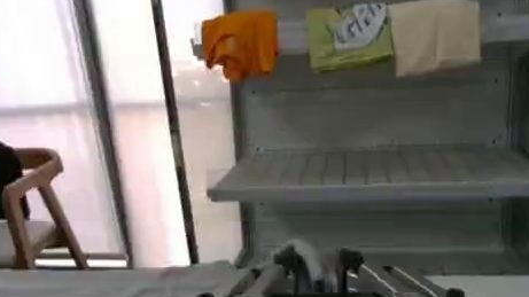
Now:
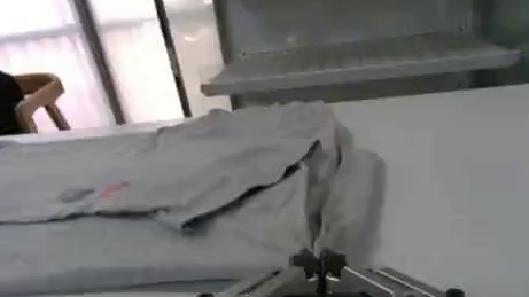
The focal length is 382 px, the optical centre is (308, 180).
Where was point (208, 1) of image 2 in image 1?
[226, 91]
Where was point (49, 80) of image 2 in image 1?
[50, 158]
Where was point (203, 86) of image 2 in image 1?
[210, 191]
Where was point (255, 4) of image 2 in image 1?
[275, 100]
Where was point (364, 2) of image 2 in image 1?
[391, 107]
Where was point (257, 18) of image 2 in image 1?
[276, 115]
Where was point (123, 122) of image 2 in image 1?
[122, 203]
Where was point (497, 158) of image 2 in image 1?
out of view
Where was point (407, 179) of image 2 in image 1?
out of view
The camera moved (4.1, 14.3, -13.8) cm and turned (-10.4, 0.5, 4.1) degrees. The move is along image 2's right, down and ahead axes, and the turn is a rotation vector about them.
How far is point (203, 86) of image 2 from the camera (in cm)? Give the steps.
In image 1: (210, 191)
Lens distortion: small
Corrected for the turn = (210, 191) rotated by (10.4, -0.5, -4.1) degrees = (204, 128)
Disparity in y = 128 − 86 = 42 px
Pixels from centre = 128 − 180 = -52 px
Depth = (focal length × move down − pixels from centre × move ahead) ÷ disparity = (382 × 14.3 − (-52) × (-13.8)) ÷ 42 = (5462.6 − 717.6) ÷ 42 = 4745 ÷ 42 = 113.0 cm
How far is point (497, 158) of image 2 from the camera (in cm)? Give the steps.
In image 1: out of view, so can't triangulate
Depth by eye ≈ 36.1 cm
